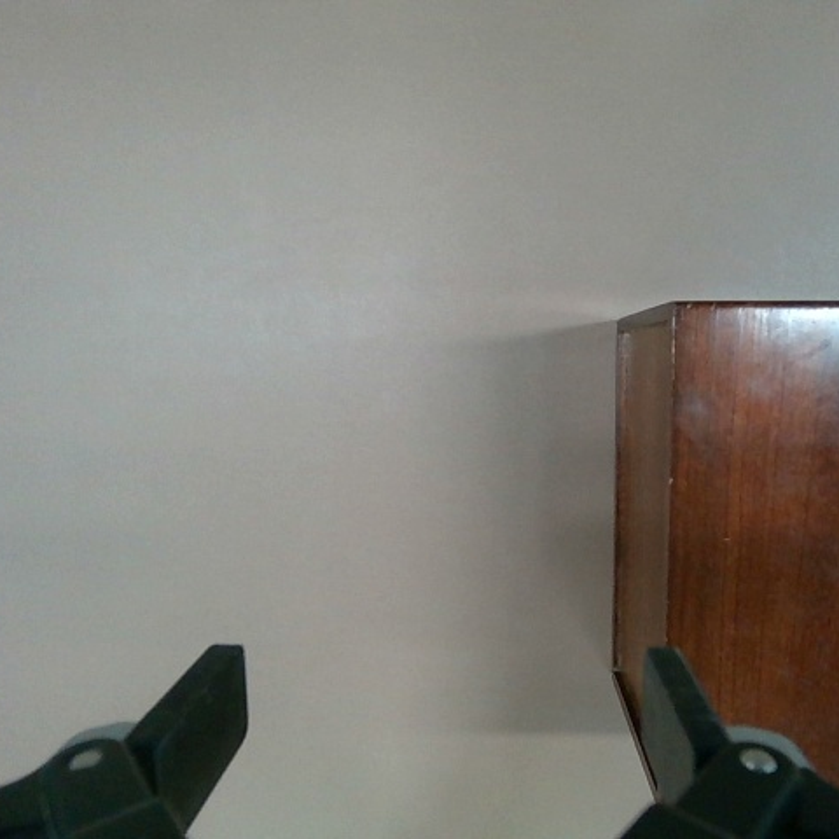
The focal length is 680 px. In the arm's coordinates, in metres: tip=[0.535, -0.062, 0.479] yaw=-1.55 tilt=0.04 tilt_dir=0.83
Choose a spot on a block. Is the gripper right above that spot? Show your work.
Block: pixel (827, 462)
Spot straight below the gripper: (491, 462)
Gap right in the image ≈ 0.218 m
Gap up in the image ≈ 0.019 m
Image right, in the arm's axes = (cos(yaw), sin(yaw)) = (cos(-1.55), sin(-1.55)) = (0.021, -1.000)
Image up, in the arm's axes = (-sin(yaw), cos(yaw)) = (1.000, 0.021)
Move = gap right × image right + gap up × image up = 0.218 × (0.021, -1.000) + 0.019 × (1.000, 0.021) = (0.024, -0.218) m
Goal = tip + move = (0.535, -0.062) + (0.024, -0.218) = (0.559, -0.280) m
Distance to move = √(0.024² + (-0.218)²) = 0.219 m
Lined up (within 0.02 m)? 0.219 ≥ 0.02, so no
